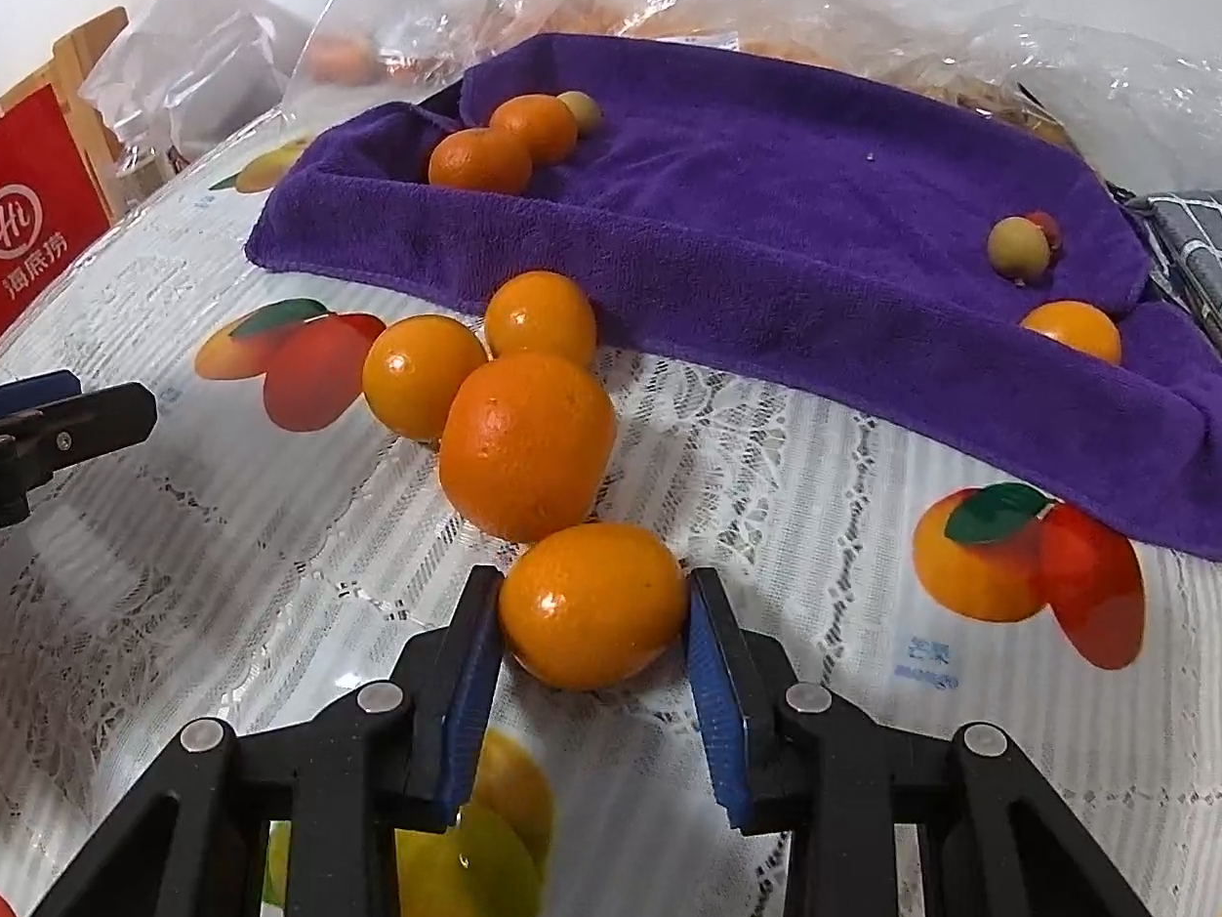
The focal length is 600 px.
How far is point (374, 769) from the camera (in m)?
0.06
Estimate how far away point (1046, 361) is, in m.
0.13
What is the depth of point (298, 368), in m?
0.18
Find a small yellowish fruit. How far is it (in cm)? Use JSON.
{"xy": [1019, 246], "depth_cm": 18.5}
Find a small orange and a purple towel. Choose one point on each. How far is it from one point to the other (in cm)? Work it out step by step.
Small orange: pixel (592, 604), depth ≈ 10.4 cm
Purple towel: pixel (778, 227), depth ≈ 21.6 cm
Gap in the image plane ≈ 13.1 cm
Depth gap = 21.6 − 10.4 = 11.2 cm
Total distance = √(gap in the image plane² + depth gap²) = √(13.1² + 11.2²) = 17.2 cm
